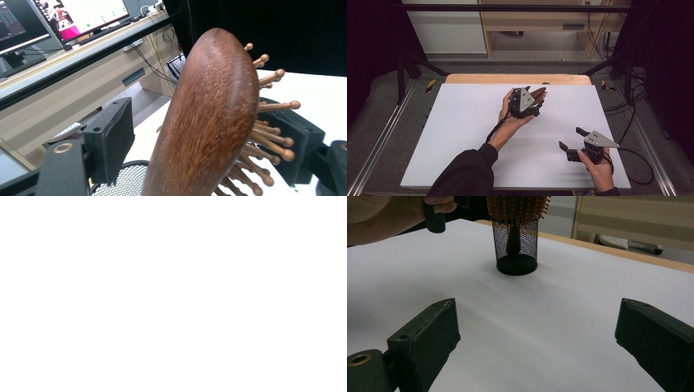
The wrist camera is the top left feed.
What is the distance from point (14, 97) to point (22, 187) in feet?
3.107

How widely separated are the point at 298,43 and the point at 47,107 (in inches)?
61.80

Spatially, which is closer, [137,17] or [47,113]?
[47,113]

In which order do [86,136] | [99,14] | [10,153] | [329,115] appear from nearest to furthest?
[86,136], [329,115], [10,153], [99,14]

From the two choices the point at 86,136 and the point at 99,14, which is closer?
the point at 86,136

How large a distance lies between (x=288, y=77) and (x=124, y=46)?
2.810 ft

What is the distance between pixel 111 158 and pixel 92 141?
0.45 inches

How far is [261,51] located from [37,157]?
5.809 feet

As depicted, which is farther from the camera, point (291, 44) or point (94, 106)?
point (94, 106)

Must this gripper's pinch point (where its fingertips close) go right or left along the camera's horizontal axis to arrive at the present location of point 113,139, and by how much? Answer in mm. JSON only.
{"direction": "left", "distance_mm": 35}

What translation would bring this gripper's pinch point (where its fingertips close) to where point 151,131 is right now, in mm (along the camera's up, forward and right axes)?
(-67, 287, -59)

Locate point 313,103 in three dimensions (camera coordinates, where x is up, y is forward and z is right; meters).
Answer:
(-0.009, 0.293, 0.233)

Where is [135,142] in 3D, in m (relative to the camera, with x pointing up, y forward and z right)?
(-0.098, 0.388, -0.084)

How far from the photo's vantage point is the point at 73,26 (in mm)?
1370

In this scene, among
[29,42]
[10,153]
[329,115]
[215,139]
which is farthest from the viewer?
[29,42]

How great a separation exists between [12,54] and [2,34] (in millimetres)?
155

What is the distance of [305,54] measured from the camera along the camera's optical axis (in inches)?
40.81

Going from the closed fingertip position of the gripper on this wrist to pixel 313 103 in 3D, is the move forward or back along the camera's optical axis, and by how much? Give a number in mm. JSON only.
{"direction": "forward", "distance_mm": 180}

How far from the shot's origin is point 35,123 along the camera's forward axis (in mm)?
1087

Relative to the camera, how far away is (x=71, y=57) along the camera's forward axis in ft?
3.575

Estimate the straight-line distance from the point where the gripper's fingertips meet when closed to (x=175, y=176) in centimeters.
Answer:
5.6

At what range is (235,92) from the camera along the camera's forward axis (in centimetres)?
4.2

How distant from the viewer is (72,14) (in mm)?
1340

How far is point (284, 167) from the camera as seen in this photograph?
0.074 metres

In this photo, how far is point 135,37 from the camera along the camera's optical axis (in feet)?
3.419

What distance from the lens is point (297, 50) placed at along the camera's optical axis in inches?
41.53

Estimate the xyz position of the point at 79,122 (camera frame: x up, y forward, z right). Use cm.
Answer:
(-24.7, 180.1, -96.0)
